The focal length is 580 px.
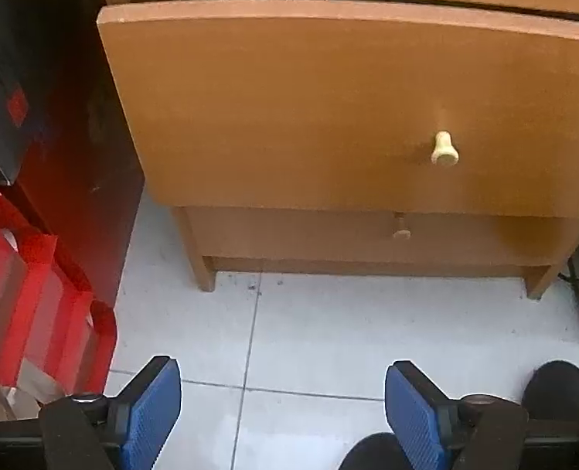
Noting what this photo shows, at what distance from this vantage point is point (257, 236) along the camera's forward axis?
0.540 m

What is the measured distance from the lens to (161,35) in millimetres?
265

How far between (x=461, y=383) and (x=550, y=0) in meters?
0.450

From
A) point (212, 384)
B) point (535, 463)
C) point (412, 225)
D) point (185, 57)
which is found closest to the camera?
point (535, 463)

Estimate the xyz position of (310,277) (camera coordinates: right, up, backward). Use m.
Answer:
(0.024, -0.049, -0.673)

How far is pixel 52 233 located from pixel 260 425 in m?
0.288

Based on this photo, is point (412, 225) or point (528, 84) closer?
point (528, 84)

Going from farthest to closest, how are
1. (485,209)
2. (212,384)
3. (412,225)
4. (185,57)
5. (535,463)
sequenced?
(212,384), (412,225), (485,209), (185,57), (535,463)

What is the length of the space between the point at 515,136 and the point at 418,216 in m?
0.164

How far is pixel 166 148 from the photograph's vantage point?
0.340 meters

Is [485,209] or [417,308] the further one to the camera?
[417,308]

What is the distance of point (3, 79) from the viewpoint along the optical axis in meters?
0.335

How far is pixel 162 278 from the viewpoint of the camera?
0.677 meters

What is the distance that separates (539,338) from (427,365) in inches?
5.54

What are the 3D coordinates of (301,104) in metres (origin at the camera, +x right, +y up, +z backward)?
(0.006, 0.070, -0.306)

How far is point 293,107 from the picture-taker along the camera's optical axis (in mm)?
308

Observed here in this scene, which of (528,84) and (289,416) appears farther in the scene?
(289,416)

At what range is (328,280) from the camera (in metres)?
0.669

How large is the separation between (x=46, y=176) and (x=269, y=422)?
0.333 meters

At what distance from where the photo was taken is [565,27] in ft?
0.834

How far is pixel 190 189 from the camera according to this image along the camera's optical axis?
0.377 metres

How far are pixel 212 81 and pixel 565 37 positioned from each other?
18.3 centimetres

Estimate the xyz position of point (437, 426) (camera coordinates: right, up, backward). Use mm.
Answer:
(27, -35, -99)
